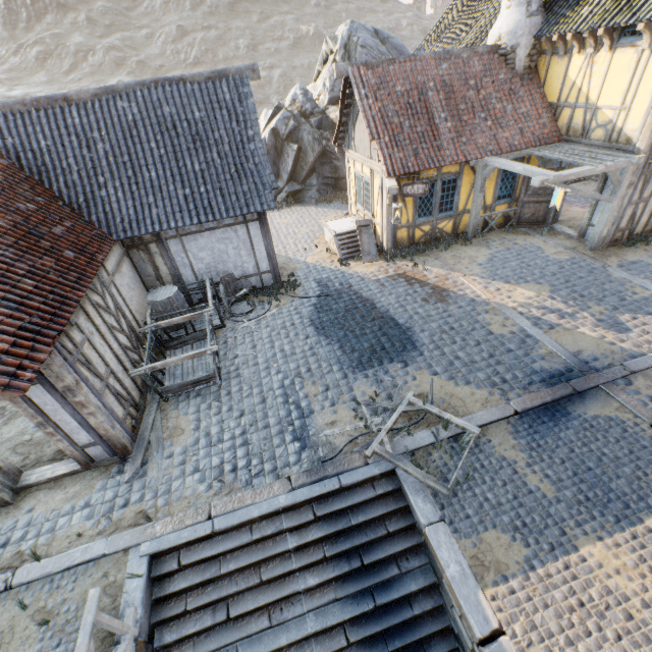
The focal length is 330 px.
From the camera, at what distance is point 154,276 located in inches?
398

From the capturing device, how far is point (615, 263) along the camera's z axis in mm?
10305

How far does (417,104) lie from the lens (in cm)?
1066

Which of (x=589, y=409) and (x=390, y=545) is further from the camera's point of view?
(x=589, y=409)

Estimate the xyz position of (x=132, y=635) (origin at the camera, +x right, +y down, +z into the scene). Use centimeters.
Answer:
(-261, 418, 441)

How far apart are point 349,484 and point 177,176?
339 inches

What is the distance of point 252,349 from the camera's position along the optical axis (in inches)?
354

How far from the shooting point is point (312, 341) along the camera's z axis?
29.5 feet

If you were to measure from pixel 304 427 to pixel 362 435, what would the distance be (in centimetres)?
123

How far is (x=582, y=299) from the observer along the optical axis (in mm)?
9125

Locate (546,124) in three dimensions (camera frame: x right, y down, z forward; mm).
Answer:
(7569, -6905, 11188)

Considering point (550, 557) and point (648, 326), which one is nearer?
point (550, 557)

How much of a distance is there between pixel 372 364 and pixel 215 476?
421 centimetres

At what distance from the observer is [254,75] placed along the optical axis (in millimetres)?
9164

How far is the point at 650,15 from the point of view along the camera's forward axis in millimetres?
7875

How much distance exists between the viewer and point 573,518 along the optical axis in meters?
5.06

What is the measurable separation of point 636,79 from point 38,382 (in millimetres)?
15592

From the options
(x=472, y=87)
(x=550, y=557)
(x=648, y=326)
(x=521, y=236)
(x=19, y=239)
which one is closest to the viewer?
(x=550, y=557)

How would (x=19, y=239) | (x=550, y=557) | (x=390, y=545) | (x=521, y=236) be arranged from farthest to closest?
1. (x=521, y=236)
2. (x=19, y=239)
3. (x=390, y=545)
4. (x=550, y=557)

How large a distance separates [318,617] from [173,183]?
9970mm

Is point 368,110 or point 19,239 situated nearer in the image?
point 19,239

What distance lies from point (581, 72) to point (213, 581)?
16.3 m

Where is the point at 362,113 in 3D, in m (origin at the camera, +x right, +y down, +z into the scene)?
(1.14, -6.68, 10.26)
